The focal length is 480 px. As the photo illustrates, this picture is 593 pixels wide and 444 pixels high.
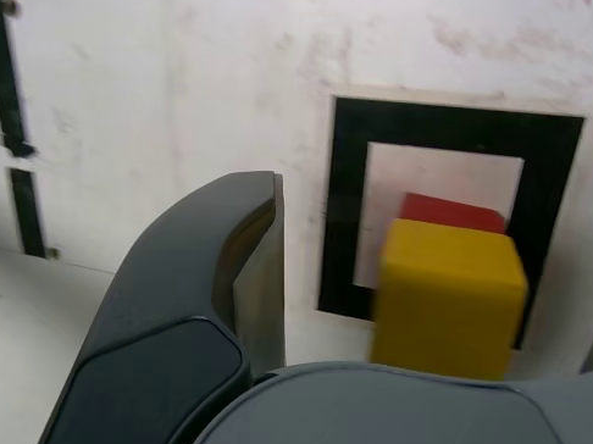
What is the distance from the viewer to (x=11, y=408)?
0.348 m

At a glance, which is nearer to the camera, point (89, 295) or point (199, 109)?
point (199, 109)

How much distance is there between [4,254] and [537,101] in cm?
30.6

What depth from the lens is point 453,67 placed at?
0.190 m

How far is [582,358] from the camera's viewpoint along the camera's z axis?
215 mm

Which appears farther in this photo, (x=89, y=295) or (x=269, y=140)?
(x=89, y=295)

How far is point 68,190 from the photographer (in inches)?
10.31

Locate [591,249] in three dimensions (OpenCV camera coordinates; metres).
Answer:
(0.119, 0.011, 0.200)

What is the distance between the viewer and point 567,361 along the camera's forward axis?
0.716 ft

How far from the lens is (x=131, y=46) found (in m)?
0.223

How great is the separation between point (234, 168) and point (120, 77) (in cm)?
7.2

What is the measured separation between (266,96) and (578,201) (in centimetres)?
13.5

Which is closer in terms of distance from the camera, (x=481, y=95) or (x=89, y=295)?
(x=481, y=95)

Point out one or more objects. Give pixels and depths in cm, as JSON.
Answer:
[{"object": "yellow cube", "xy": [447, 298], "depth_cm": 13.9}, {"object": "red cube", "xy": [453, 211], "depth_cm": 20.0}]

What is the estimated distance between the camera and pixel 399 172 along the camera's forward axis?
0.210 metres

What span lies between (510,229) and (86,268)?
0.230 m

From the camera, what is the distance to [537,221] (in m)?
0.202

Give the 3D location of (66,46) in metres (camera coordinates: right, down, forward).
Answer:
(-0.115, -0.087, 0.232)
